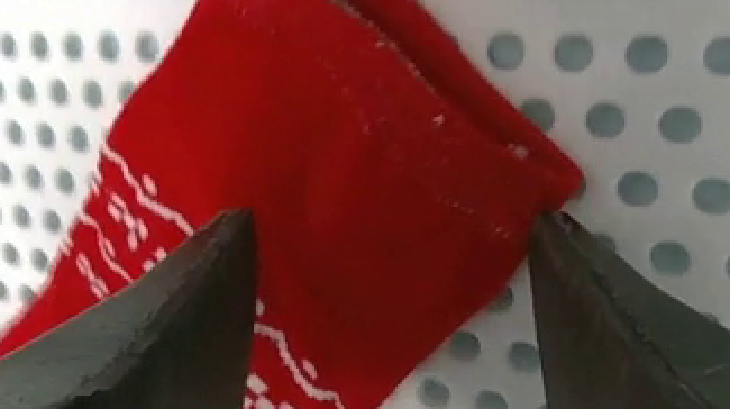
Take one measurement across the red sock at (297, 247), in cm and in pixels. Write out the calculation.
Real size ≈ 7.8 cm
Edge pixels: (116, 122), (437, 345)
Apparent size = √((437 - 116)² + (345 - 122)²) = 391 px
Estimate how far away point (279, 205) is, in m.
0.165
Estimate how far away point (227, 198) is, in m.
0.168
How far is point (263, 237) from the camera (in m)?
0.167
